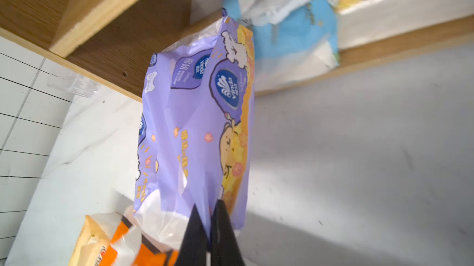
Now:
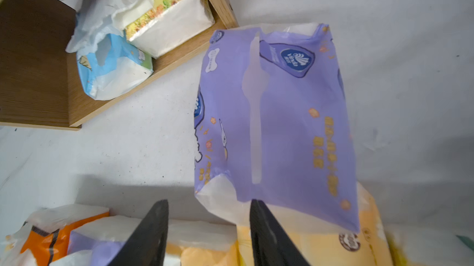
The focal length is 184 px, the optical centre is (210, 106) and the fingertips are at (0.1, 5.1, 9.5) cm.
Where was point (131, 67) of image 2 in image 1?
[318, 53]
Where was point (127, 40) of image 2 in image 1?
[337, 13]
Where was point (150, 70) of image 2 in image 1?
[335, 64]
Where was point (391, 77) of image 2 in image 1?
out of view
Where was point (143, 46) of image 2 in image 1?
[343, 28]
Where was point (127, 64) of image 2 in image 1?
[319, 48]
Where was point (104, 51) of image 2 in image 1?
[281, 27]
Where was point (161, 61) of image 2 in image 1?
[348, 55]
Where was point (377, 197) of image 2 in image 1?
out of view
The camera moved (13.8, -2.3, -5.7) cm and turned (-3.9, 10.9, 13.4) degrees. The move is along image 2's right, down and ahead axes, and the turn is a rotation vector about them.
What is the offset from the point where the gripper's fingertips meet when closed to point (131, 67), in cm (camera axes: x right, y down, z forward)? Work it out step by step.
In image 1: (318, 53)
Lens distortion: small
With the camera's turn undone = (318, 53) rotated by (3.9, -10.9, -13.4) degrees = (262, 26)
Shift in x = 262 - 131 = 131 px
Pixels from centre = 262 - 210 = 52 px
Depth = (focal length * move right - pixels from centre * move ahead) / shift = (184 * 13.8 - 52 * (-5.7)) / 131 = (2539.2 - (-296.4)) / 131 = 2835.6 / 131 = 21.6 cm
Right of the camera: about -9.3 cm
Down from the camera: about -4.3 cm
Offset = (right, down, depth) - fingertips = (-9.3, -4.3, 21.6) - (0.1, 5.1, 9.5) = (-9.4, -9.4, 12.1) cm
Would closing now pinch that exact spot? no
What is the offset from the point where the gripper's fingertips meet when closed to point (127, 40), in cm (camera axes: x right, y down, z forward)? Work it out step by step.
In image 1: (337, 13)
Lens distortion: small
With the camera's turn undone = (337, 13) rotated by (3.9, -10.9, -13.4) degrees = (271, -15)
Shift in x = 271 - 127 = 144 px
Pixels from centre = 271 - 210 = 61 px
Depth = (focal length * move right - pixels from centre * move ahead) / shift = (184 * 13.8 - 61 * (-5.7)) / 144 = (2539.2 - (-347.7)) / 144 = 2886.9 / 144 = 20.0 cm
Right of the camera: about -9.1 cm
Down from the camera: about -6.7 cm
Offset = (right, down, depth) - fingertips = (-9.1, -6.7, 20.0) - (0.1, 5.1, 9.5) = (-9.2, -11.8, 10.5) cm
Would closing now pinch that exact spot? no
